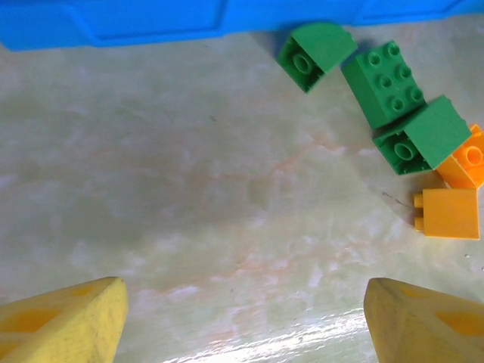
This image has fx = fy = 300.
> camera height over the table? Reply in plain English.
The lens's height over the table is 7.3 in.
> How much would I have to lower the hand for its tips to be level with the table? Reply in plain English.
To bring its tips level with the table, the hand must descend 3.5 in.
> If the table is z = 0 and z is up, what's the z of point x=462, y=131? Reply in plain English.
Point x=462, y=131 is 1.2 in above the table.
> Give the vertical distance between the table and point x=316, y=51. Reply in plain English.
Relative to the table, the height of point x=316, y=51 is 1.2 in.
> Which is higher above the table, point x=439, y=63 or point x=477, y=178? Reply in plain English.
The one that's higher is point x=477, y=178.
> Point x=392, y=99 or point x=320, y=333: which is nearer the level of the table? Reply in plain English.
The one that's lower is point x=320, y=333.
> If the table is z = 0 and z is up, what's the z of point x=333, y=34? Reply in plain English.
Measured up from the table, point x=333, y=34 is at 1.2 in.
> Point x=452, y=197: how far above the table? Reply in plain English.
Relative to the table, the height of point x=452, y=197 is 0.9 in.
